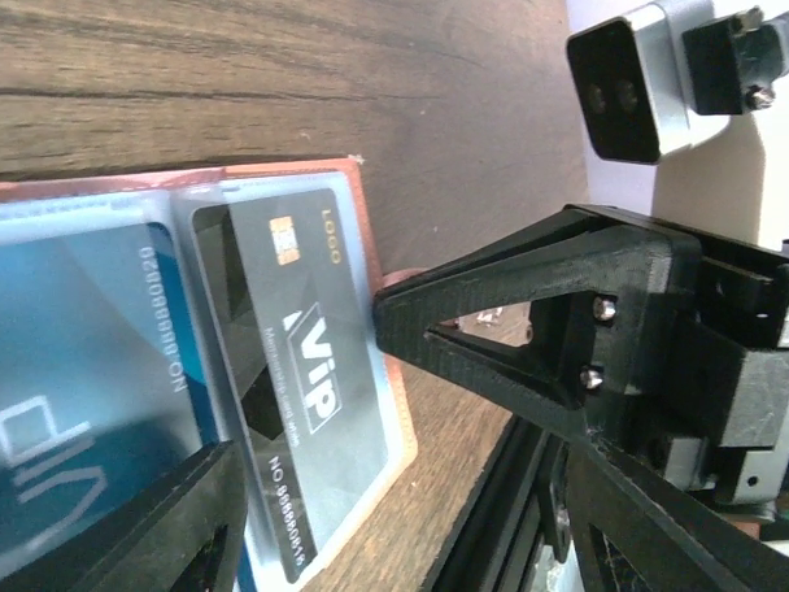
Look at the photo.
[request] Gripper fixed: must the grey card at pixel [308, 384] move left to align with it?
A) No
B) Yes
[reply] A)
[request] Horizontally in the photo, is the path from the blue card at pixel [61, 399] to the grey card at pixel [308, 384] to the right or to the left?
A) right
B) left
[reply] A)
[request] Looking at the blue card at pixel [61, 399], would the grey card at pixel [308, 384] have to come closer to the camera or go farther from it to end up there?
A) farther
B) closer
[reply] B)
